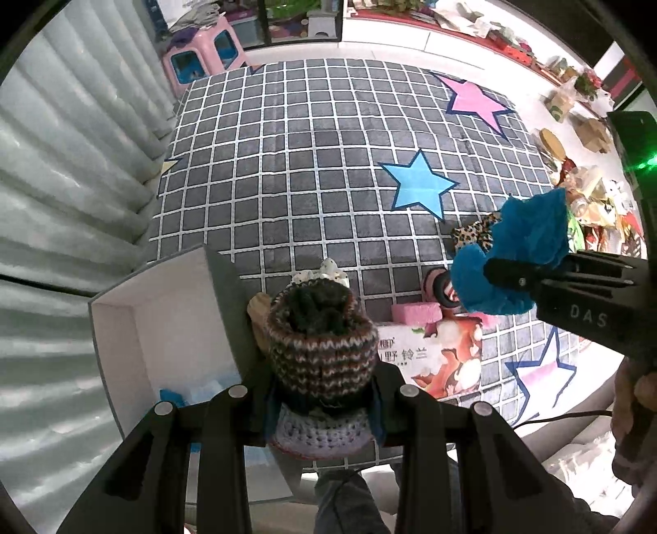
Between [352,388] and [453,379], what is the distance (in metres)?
0.225

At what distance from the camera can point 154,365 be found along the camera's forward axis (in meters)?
0.292

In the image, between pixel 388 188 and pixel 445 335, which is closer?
pixel 445 335

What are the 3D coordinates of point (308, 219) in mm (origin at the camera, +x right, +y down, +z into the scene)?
(-19, -80, 333)

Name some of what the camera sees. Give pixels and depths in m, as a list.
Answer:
- white box [123,312]: 0.284 m
- knitted hat [321,335]: 0.074 m

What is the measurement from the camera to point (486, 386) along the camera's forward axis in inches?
11.53

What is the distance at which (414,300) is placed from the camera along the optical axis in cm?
31.9

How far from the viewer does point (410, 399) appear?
0.237 ft

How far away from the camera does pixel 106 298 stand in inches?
9.19

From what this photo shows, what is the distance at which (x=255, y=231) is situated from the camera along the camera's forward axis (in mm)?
328

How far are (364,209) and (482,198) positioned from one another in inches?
8.32

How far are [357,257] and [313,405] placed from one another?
26.3cm

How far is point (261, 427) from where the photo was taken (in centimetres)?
6.6

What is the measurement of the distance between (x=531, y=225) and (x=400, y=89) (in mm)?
431

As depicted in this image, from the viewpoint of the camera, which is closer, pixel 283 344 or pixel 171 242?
pixel 283 344

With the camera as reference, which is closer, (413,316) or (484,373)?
(413,316)

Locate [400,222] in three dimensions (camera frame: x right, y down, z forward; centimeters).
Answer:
(10.8, -7.8, 33.6)

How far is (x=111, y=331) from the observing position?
0.244m
